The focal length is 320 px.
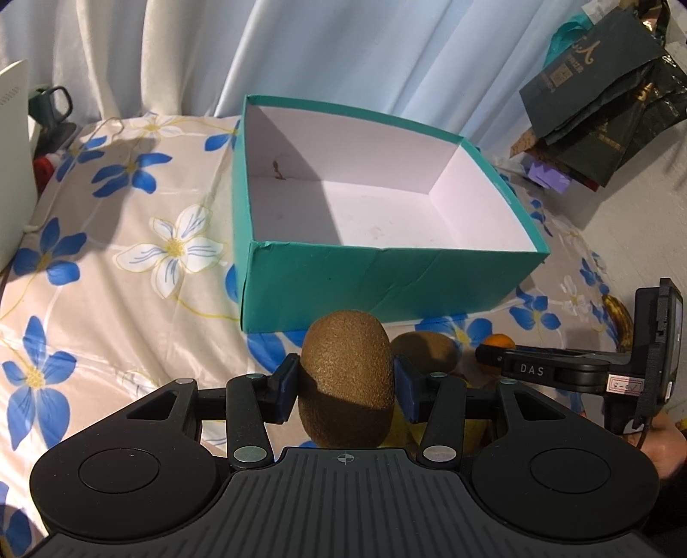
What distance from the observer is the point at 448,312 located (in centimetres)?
31.9

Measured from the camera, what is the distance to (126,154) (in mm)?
320

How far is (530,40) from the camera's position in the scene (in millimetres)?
412

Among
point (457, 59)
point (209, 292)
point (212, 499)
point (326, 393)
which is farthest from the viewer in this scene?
point (457, 59)

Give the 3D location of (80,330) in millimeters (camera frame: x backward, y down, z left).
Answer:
(-195, 39, 216)

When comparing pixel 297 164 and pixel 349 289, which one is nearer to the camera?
pixel 349 289

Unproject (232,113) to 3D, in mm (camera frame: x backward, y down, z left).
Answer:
(-428, -263, 172)

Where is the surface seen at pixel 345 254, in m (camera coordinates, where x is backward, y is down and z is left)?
(-0.190, -0.017, -0.001)

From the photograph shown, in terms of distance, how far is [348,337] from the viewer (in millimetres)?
130

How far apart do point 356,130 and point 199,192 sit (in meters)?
0.19

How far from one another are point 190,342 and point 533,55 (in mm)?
749

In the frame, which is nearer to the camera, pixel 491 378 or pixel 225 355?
pixel 225 355

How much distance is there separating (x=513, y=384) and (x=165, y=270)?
274mm

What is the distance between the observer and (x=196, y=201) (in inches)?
12.17

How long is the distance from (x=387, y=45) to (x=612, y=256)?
65.9cm

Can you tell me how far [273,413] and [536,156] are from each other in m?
0.63

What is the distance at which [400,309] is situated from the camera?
0.911 feet

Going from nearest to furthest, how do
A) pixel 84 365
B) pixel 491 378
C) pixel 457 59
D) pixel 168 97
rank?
pixel 84 365 < pixel 491 378 < pixel 168 97 < pixel 457 59

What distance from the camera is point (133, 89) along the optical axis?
340 mm

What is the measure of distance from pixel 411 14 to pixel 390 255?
1.484 feet

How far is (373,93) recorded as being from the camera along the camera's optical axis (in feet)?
1.66

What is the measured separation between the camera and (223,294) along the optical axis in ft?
0.86

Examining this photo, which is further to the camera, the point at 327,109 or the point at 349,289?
the point at 327,109
